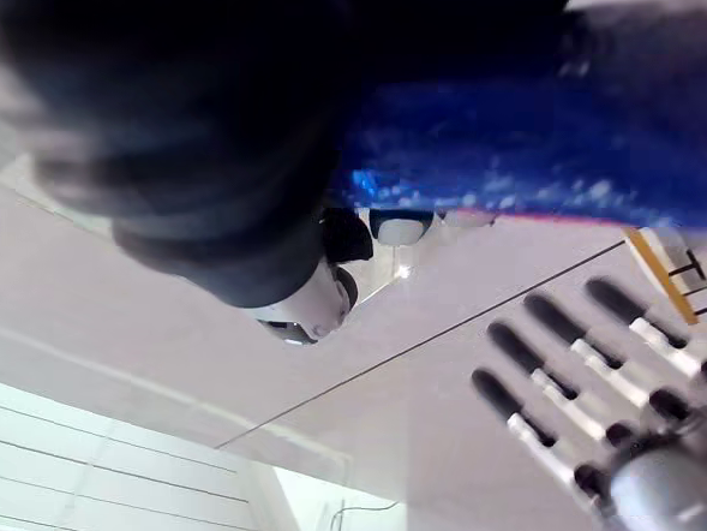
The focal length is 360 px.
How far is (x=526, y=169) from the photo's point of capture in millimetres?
76

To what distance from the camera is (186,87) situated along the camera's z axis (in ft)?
0.157

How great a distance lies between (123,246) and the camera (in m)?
0.078

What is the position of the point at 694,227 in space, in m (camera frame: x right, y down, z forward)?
(0.073, -0.008, 0.078)

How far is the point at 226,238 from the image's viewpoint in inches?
2.74

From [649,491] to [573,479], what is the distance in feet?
0.141

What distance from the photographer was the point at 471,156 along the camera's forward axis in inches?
3.12

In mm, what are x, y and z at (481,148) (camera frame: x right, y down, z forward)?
(27, -25, 78)

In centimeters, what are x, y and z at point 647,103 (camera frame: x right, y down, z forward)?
(5.2, -2.8, 6.5)

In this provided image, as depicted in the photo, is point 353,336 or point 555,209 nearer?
point 555,209

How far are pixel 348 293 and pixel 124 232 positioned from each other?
7.5cm

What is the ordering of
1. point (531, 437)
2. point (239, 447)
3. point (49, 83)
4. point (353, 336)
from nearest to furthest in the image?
point (49, 83) → point (531, 437) → point (353, 336) → point (239, 447)

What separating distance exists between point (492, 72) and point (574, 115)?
0.017 metres

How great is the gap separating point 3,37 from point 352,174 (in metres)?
0.060

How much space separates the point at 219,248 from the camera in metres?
0.071

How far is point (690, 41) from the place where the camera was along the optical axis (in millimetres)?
62

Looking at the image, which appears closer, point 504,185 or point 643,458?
point 504,185

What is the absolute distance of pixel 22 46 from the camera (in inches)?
1.64

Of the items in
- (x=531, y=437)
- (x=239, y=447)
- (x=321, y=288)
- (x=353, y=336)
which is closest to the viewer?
(x=321, y=288)

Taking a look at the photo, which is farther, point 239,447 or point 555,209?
point 239,447

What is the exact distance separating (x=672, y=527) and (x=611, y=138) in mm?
150

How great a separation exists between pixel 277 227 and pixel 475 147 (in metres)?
0.045

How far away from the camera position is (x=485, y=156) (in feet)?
0.258
